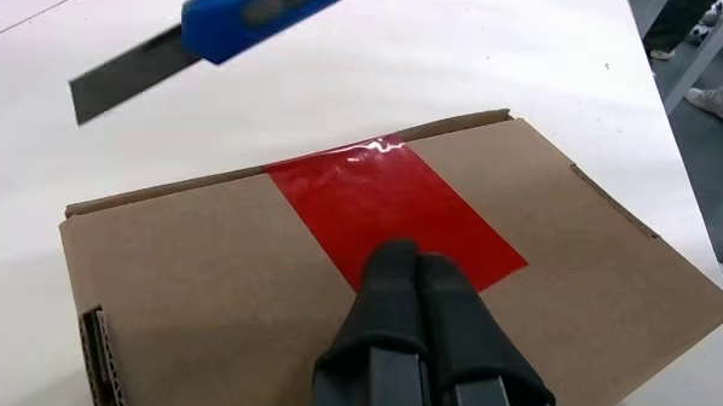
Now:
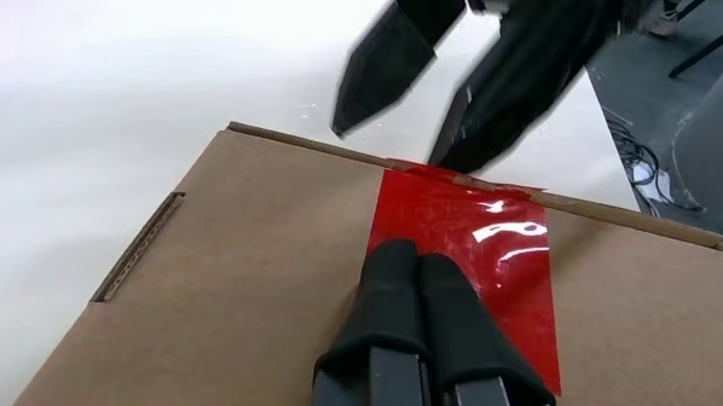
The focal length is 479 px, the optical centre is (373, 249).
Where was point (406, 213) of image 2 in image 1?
moved
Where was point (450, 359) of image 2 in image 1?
on the gripper
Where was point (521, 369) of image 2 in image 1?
on the gripper
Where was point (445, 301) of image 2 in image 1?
on the gripper
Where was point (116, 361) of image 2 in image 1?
out of view
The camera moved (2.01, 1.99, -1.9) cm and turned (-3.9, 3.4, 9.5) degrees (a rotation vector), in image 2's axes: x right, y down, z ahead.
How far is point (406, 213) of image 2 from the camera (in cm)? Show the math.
Match in image 1: it moved, so can't triangulate
Depth ≈ 12.7 cm
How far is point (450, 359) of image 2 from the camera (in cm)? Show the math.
Match in image 1: it moves with the camera, so can't triangulate
Depth ≈ 6.4 cm
